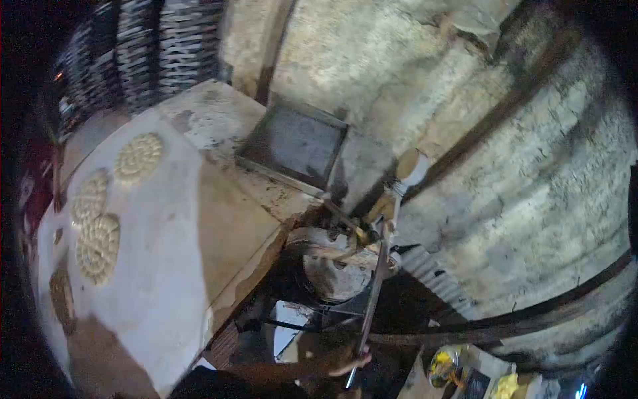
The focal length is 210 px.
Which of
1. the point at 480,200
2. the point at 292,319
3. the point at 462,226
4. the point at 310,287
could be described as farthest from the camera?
the point at 292,319

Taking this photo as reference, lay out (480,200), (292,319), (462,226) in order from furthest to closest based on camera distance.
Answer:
1. (292,319)
2. (462,226)
3. (480,200)

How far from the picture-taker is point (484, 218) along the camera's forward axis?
962mm

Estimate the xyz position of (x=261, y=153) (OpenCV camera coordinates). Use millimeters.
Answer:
(-310, -249, 833)

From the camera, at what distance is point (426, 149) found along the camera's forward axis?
36.48 inches

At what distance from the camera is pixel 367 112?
1.055 meters

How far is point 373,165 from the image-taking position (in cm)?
130.5

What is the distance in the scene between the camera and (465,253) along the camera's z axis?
115.7 centimetres

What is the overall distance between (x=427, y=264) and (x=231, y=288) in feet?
4.212

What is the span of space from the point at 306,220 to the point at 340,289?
0.975 ft

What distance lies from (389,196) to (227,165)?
2.152 ft

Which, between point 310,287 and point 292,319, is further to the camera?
point 292,319

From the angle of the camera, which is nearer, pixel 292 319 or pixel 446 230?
pixel 446 230

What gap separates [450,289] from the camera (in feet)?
4.295

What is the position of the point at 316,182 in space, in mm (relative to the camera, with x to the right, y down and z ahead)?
(-61, -117, 828)

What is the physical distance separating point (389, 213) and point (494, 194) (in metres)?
0.785

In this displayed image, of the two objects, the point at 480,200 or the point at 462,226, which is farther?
the point at 462,226

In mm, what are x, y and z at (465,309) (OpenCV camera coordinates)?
(1099, 816, 1279)

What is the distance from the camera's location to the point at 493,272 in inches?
41.21

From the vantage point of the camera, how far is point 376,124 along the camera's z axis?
3.546 feet

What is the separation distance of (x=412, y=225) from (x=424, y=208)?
0.162 metres

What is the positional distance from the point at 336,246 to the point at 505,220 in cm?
98.7

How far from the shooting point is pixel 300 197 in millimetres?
790
